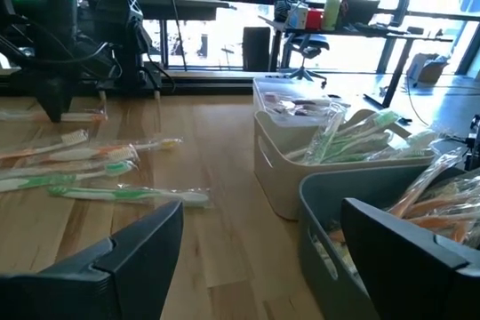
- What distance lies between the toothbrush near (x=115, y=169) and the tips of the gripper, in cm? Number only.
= 31.8
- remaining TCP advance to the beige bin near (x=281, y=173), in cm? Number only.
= 18.1
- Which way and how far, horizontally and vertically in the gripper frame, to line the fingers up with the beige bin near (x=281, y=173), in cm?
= 3.2 right; 6.3 down
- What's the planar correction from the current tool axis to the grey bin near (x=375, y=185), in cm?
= 12.8 right; 7.2 down
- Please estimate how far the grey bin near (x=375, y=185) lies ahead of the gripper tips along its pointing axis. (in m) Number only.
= 0.173
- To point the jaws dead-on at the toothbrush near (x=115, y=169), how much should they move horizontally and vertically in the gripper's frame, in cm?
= 17.4 left; 8.7 down
